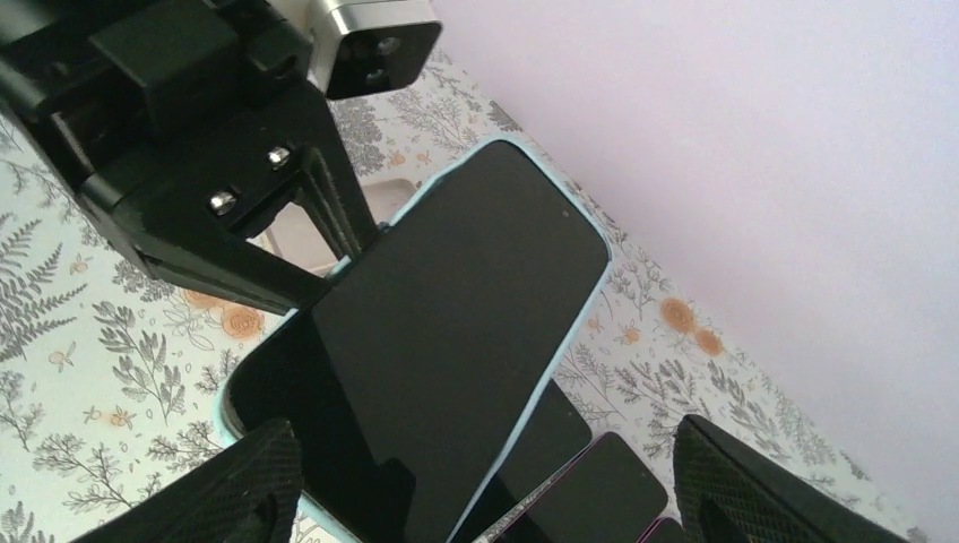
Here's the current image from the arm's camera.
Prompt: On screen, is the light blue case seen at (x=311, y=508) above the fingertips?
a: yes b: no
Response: b

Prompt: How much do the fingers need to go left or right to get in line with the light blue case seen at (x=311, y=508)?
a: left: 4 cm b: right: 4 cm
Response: a

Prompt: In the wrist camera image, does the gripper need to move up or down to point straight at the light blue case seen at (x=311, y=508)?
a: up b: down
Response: b

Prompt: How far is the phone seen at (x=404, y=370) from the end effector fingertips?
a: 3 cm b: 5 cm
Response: b

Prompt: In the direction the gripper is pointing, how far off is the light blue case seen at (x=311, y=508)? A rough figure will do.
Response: 1 cm.

